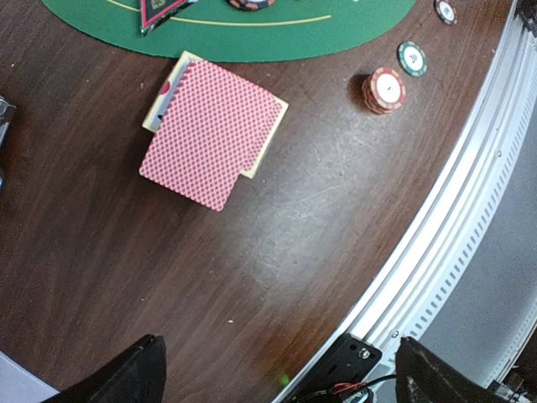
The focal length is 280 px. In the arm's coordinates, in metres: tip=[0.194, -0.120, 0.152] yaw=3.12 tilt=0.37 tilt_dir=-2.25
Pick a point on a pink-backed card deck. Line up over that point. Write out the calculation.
Pink-backed card deck: at (214, 138)
Spot straight below the gripper: (238, 250)
Error right in the image ≈ -0.019 m
Error up in the image ≈ 0.088 m
Image right, in the arm's axes = (cos(yaw), sin(yaw)) = (cos(3.12), sin(3.12)) = (-1.000, 0.022)
Image up, in the arm's axes = (-sin(yaw), cos(yaw)) = (-0.022, -1.000)
Move = error right * image right + error up * image up = -0.019 * (-1.000, 0.022) + 0.088 * (-0.022, -1.000) = (0.017, -0.088) m
New position = tip + move = (0.194, -0.120) + (0.017, -0.088) = (0.211, -0.208) m
Length of the move = sqrt(0.017^2 + (-0.088)^2) = 0.090 m
Lined up before moving (within 0.02 m)? 0.090 >= 0.02, so no
